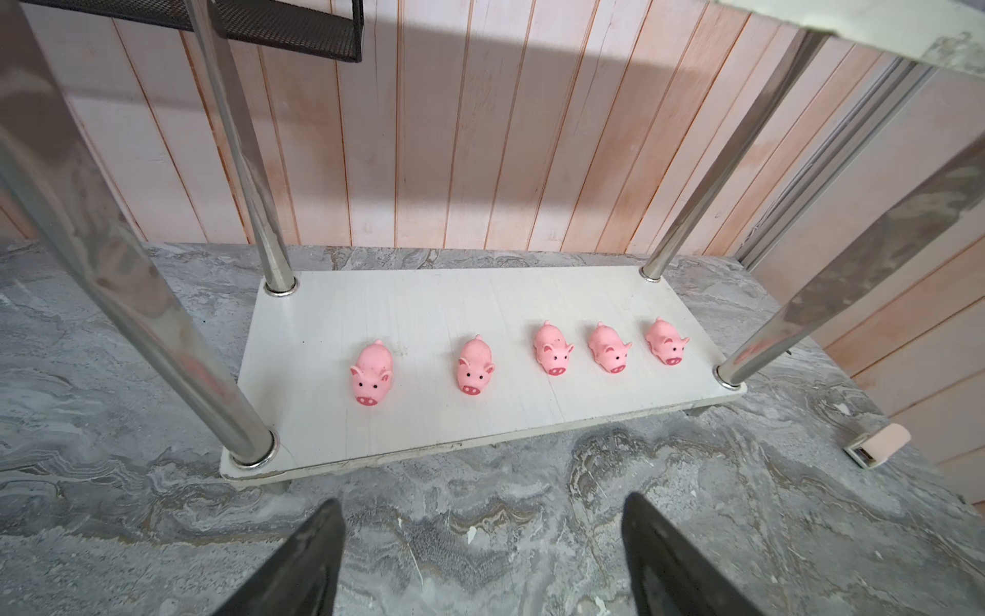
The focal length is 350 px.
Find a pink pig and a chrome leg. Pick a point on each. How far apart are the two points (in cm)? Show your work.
Pink pig: pixel (371, 370), depth: about 27.5 cm
Chrome leg: pixel (128, 283), depth: about 12.9 cm
Difference across the image: about 6.9 cm
Depth difference = 27.5 - 12.9 = 14.6 cm
Total distance = sqrt(difference across the image^2 + depth difference^2) = sqrt(6.9^2 + 14.6^2) = 16.1 cm
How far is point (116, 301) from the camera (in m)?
0.126
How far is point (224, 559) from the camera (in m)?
0.257
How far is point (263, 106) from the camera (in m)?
0.382
